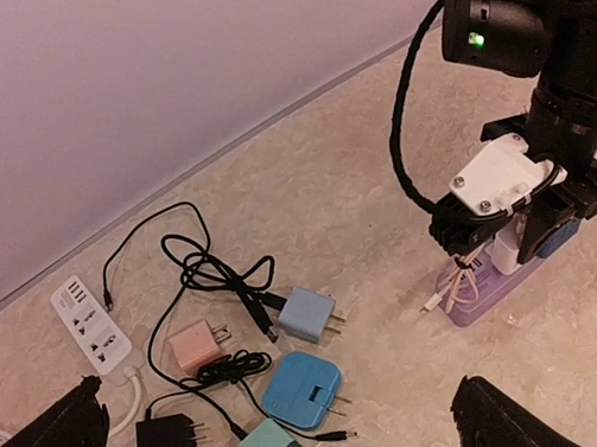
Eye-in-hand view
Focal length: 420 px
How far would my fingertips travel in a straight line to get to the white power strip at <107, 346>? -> 36.6 cm
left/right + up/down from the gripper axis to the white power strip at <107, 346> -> 17.4 cm to the left, then 22.5 cm down
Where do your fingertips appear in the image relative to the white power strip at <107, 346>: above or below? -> below
